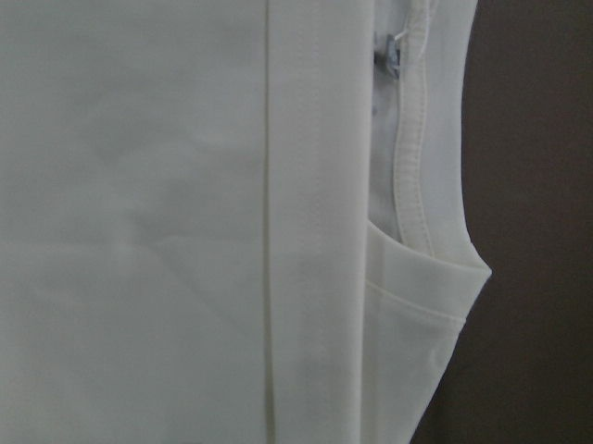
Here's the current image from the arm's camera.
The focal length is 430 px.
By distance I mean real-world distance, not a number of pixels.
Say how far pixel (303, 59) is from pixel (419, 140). 5.7 centimeters.
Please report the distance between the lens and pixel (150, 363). 16.0 centimeters.
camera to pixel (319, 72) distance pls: 17.0 centimeters.
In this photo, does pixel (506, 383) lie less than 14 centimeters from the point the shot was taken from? No.
